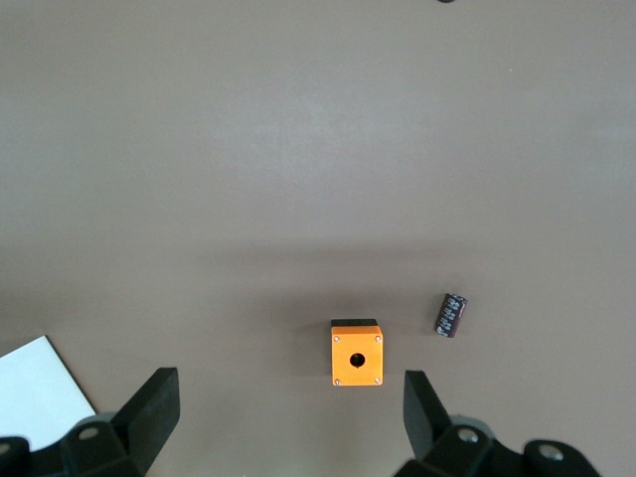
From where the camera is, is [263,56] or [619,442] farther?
[619,442]

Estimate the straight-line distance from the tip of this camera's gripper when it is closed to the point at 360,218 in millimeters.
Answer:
431

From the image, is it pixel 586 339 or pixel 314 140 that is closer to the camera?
pixel 314 140

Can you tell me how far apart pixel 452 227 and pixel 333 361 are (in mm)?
266

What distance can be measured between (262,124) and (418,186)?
9.70 inches

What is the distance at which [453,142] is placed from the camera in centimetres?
56.2

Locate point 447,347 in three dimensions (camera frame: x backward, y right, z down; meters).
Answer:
(-0.609, 0.202, 0.171)

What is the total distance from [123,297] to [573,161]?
715mm

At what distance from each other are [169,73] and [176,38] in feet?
0.160

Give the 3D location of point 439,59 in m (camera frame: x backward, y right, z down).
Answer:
(-0.545, 0.170, -0.258)

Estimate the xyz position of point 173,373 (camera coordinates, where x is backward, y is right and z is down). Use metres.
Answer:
(-0.149, -0.057, 0.052)

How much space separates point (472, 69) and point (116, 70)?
0.510 m

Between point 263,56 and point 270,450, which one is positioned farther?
point 270,450

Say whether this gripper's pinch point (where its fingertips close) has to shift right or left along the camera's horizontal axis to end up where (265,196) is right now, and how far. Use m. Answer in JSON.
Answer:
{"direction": "left", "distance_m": 0.071}

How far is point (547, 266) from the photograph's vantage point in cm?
59.0

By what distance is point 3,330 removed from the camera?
1.988ft

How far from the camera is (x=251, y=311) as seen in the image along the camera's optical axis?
1.970 ft

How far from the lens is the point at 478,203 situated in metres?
0.575

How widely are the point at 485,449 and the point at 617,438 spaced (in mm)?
749

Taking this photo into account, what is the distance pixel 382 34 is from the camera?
0.540 meters

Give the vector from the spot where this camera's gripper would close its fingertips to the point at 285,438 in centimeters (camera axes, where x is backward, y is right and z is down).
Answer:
(-47.0, -4.7, 27.0)

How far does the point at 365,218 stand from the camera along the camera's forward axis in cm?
57.9

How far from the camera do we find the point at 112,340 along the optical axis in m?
0.608

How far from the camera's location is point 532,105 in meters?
0.554

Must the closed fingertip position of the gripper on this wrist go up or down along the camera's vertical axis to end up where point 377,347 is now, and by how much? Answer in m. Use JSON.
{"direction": "down", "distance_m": 0.092}
